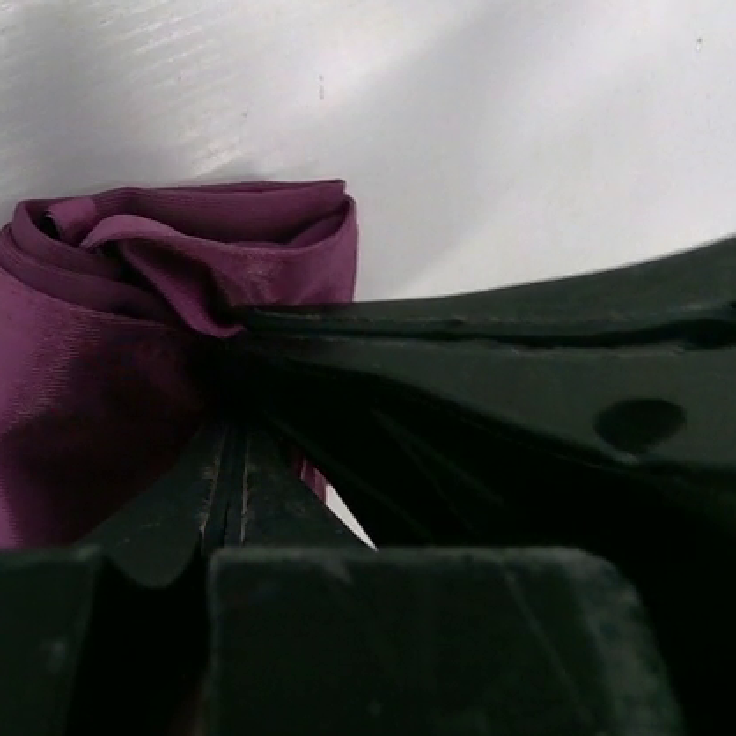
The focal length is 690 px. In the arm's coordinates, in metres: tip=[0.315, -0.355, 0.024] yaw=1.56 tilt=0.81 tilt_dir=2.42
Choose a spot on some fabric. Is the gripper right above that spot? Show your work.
Fabric: pixel (115, 289)
Going straight down, the gripper lands at: (240, 422)
Error right in the picture: about -0.027 m
Error up in the picture: about 0.034 m
Picture right, in the arm's axes = (cos(yaw), sin(yaw)) = (cos(1.56), sin(1.56)) = (0.011, 1.000)
Picture up, in the arm's axes = (-sin(yaw), cos(yaw)) = (-1.000, 0.011)
Move = error right * picture right + error up * picture up = -0.027 * (0.011, 1.000) + 0.034 * (-1.000, 0.011) = (-0.034, -0.027) m
Target = tip + move = (0.315, -0.355) + (-0.034, -0.027) = (0.281, -0.382) m
Length of the move = sqrt((-0.034)^2 + (-0.027)^2) = 0.043 m
Lined up (within 0.02 m)? 0.043 >= 0.02, so no
